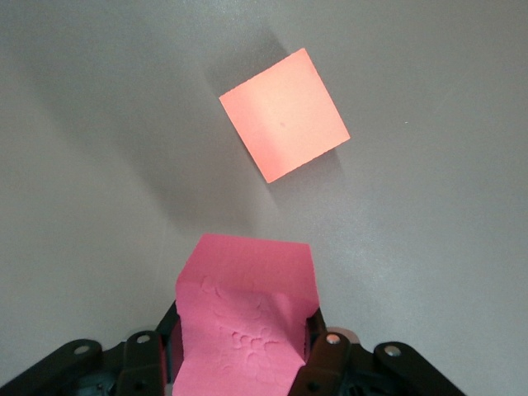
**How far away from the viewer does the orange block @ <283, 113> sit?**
Its depth is about 194 millimetres.

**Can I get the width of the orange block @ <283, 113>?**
Something like 59 millimetres.

